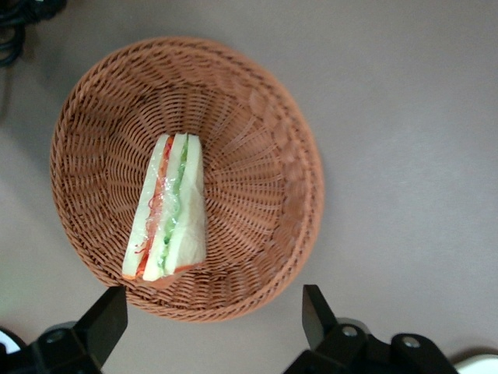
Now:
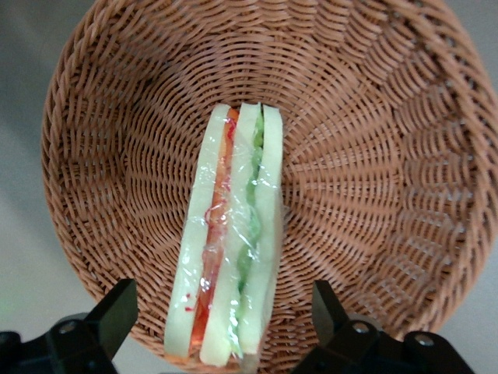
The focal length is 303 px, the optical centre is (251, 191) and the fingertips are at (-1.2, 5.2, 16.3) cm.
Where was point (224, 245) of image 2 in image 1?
[158, 218]
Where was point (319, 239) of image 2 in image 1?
[234, 219]
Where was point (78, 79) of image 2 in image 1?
[73, 122]
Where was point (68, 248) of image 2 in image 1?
[69, 233]
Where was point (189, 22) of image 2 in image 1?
[141, 84]
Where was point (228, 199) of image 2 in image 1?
[163, 192]
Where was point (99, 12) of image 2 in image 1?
[84, 83]
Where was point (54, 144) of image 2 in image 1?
[58, 164]
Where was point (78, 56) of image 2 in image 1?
[72, 109]
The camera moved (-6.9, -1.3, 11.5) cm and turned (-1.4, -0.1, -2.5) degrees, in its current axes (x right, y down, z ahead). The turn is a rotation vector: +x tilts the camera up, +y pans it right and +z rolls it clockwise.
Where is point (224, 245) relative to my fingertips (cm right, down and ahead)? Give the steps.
Match in image 1: (158, 218)
Lens distortion: small
With the camera's turn undone = (158, 218) rotated by (1.4, 0.1, 2.5) degrees = (158, 206)
Disparity in x = 158 - 224 = -66 px
Pixels from centre = 158 - 251 = -93 px
Depth = (focal length · move right - pixels from centre · move ahead) / disparity = (303 · (-6.9) - (-93) · 11.5) / (-66) = (-2090.7 - (-1069.5)) / (-66) = -1021.2 / (-66) = 15.5 cm
Right of the camera = (x - centre x) · depth / focal length = (224 - 251) · 15.5 / 303 = -1.4 cm
Down from the camera = (y - centre y) · depth / focal length = (245 - 191) · 15.5 / 303 = 2.8 cm
From the fingertips = (right, down, depth) - fingertips = (-1.4, 2.8, 15.5) - (-1.2, 5.2, 16.3) = (-0.2, -2.4, -0.8) cm
If I closed now, would that point be between the fingertips? no
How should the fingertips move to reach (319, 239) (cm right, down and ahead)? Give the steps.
Match in image 1: (234, 219)
Lens distortion: small
With the camera's turn undone = (234, 219) rotated by (1.4, 0.1, 2.5) degrees = (234, 211)
Disparity in x = 234 - 319 = -85 px
Pixels from centre = 234 - 251 = -17 px
Depth = (focal length · move right - pixels from centre · move ahead) / disparity = (303 · (-6.9) - (-17) · 11.5) / (-85) = (-2090.7 - (-195.5)) / (-85) = -1895.2 / (-85) = 22.3 cm
Right of the camera = (x - centre x) · depth / focal length = (319 - 251) · 22.3 / 303 = 5.0 cm
Down from the camera = (y - centre y) · depth / focal length = (239 - 191) · 22.3 / 303 = 3.5 cm
From the fingertips = (right, down, depth) - fingertips = (5.0, 3.5, 22.3) - (-1.2, 5.2, 16.3) = (6.2, -1.7, 6.0) cm
If I closed now, would that point be between the fingertips? no
